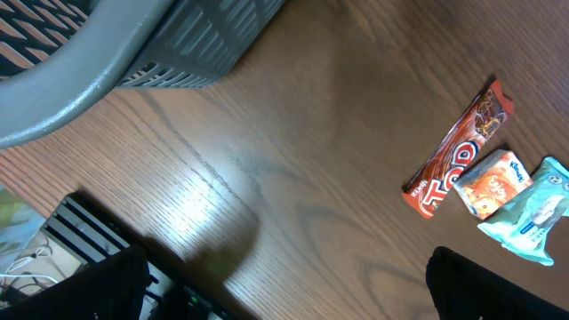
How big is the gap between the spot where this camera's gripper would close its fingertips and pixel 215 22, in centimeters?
16.7

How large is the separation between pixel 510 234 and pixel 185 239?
0.402 meters

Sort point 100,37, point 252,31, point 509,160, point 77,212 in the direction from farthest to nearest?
point 77,212 → point 509,160 → point 252,31 → point 100,37

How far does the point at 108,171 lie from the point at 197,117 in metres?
0.135

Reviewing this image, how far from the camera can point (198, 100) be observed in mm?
356

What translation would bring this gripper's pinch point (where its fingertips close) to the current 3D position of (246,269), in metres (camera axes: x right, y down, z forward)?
(-0.052, 0.111, 0.288)

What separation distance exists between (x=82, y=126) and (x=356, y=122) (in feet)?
1.132

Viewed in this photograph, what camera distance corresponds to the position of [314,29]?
34.6 centimetres

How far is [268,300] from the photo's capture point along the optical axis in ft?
1.272

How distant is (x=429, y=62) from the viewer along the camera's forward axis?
35.0 centimetres

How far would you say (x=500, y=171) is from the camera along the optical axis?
0.333m

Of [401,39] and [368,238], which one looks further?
[368,238]

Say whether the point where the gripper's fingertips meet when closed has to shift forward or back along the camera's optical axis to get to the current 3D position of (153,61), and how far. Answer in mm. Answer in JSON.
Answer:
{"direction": "forward", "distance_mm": 75}

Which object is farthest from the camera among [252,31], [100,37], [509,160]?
[509,160]

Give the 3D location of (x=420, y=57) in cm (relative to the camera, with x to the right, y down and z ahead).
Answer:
(16.2, -12.6, 34.9)

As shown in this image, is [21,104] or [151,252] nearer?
[21,104]

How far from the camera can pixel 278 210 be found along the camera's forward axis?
373 mm

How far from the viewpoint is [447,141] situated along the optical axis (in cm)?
35.7

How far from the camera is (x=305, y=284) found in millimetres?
385

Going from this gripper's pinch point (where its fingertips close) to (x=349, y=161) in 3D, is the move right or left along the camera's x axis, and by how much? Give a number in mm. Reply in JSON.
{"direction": "right", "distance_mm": 80}

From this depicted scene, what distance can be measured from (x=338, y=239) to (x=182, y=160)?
0.737 ft

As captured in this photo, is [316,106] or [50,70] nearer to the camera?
[50,70]

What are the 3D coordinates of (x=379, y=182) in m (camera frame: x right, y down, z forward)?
(0.118, 0.028, 0.368)

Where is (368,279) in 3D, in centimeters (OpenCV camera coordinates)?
(10.9, 15.9, 38.4)

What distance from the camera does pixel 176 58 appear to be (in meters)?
0.190

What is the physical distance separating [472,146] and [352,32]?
0.643 ft

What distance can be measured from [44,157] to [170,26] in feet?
1.108
